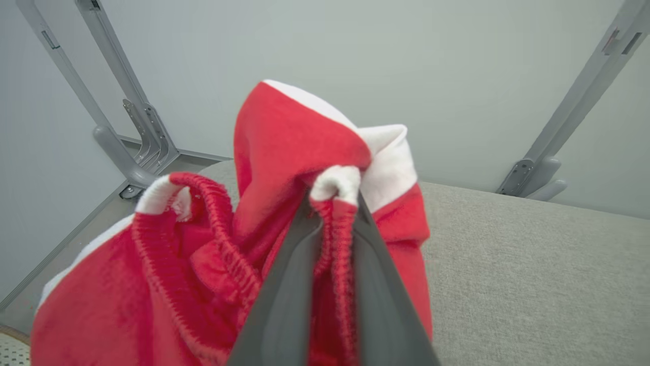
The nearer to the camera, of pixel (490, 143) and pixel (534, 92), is pixel (534, 92).
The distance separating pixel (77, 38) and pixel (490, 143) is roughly 95.0 centimeters.
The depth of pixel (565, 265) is 23.6 centimeters.
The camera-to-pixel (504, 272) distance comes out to 22.8 centimeters.
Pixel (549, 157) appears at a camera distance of 51.7 centimeters.
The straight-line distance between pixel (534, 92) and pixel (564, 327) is 41.4 centimeters.
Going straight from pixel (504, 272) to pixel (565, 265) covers 7.3 centimeters.
